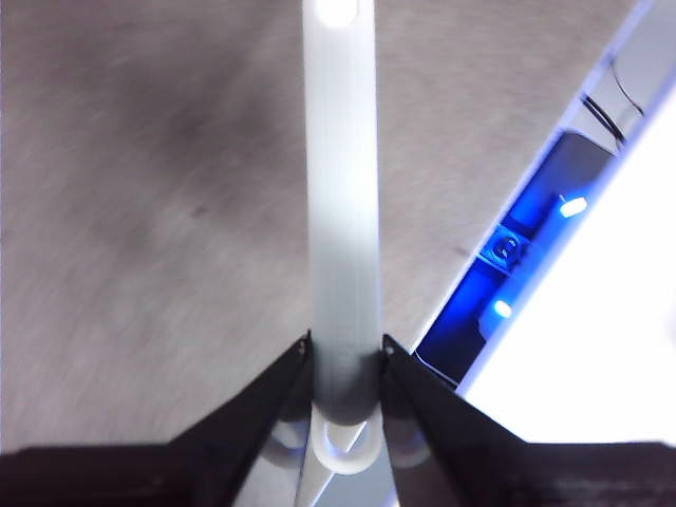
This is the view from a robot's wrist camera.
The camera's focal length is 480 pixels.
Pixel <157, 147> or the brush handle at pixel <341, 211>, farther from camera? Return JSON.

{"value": "pixel <157, 147>"}

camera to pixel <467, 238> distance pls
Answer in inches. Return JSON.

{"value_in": 11.0}

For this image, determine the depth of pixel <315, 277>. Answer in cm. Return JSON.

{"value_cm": 11.5}

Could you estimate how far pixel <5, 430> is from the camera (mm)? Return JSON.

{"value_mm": 297}

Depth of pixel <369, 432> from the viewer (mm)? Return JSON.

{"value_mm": 124}

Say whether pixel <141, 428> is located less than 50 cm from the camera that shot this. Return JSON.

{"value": true}

